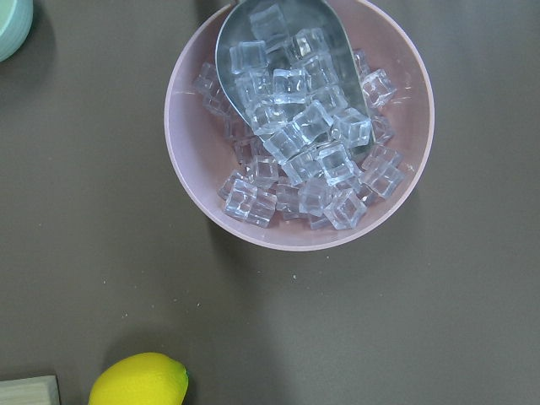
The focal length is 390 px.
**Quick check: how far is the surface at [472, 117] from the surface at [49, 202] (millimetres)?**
429

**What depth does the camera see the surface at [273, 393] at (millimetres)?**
379

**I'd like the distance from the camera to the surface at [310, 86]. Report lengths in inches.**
11.8

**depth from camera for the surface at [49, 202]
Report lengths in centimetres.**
39.7

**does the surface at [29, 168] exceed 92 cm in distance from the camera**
no

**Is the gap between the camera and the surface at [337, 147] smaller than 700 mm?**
yes

